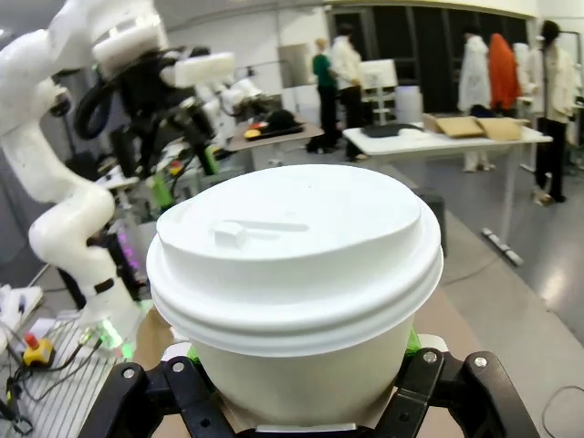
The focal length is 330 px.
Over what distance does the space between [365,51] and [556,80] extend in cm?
435.0

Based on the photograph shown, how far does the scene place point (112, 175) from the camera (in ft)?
7.337

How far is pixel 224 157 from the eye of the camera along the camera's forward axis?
2360 millimetres

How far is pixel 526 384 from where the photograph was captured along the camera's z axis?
3.778 feet

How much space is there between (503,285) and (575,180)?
8.277 feet

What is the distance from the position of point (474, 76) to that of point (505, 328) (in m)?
2.593

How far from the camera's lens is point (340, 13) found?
17.443 feet

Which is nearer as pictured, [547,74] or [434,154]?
[434,154]

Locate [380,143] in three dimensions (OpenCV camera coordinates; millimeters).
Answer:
(439, -409, 1578)

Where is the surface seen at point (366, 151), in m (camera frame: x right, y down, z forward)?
(0.349, -0.350, 1.517)

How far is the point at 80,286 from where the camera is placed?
0.691 m

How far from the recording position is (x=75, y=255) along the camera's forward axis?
2.112ft

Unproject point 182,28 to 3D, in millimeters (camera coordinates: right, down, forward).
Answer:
(-1980, -3551, 5030)

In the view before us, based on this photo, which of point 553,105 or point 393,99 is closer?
point 553,105

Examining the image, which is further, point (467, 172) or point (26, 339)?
point (467, 172)

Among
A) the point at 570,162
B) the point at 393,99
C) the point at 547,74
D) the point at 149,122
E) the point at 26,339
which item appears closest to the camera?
the point at 149,122

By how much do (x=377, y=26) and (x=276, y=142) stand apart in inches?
201.12

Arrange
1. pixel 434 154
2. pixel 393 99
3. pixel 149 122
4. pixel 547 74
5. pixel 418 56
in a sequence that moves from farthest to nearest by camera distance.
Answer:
pixel 418 56, pixel 393 99, pixel 547 74, pixel 434 154, pixel 149 122

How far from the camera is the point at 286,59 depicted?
18.550 feet

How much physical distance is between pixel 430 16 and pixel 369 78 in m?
2.743

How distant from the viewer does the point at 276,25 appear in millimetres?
5305

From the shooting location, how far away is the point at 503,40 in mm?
3361

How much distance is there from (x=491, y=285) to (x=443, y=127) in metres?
1.057
